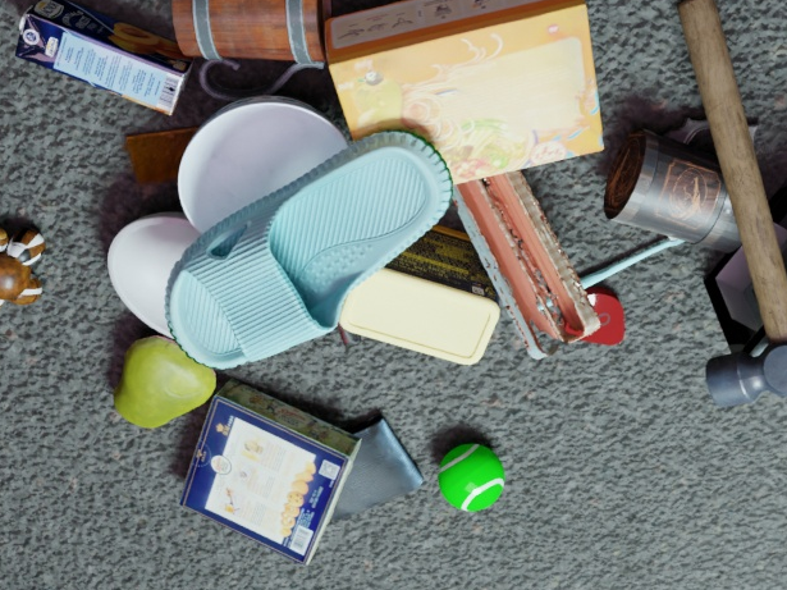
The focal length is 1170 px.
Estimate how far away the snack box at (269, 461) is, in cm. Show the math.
Edge pixels: (198, 437), (337, 501)
Physical size ≈ 14.9 cm
Size in pixels = √((337 - 198)² + (501 - 437)²) = 153 px
Depth = focal length · physical size / size in pixels = 1170 · 14.9 / 153 = 113.9 cm
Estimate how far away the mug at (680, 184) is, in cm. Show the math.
Edge pixels: (604, 195), (739, 234)
Physical size ≈ 11.8 cm
Size in pixels = √((739 - 604)² + (234 - 195)²) = 141 px
Depth = focal length · physical size / size in pixels = 1170 · 11.8 / 141 = 97.9 cm
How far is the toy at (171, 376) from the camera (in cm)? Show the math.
Edge pixels: (115, 388), (216, 388)
Physical size ≈ 9.5 cm
Size in pixels = 216 - 115 = 101 px
Depth = focal length · physical size / size in pixels = 1170 · 9.5 / 101 = 110.0 cm
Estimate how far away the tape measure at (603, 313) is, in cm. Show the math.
Edge pixels: (601, 286), (601, 345)
Physical size ≈ 5.5 cm
Size in pixels = 345 - 286 = 59 px
Depth = focal length · physical size / size in pixels = 1170 · 5.5 / 59 = 109.1 cm
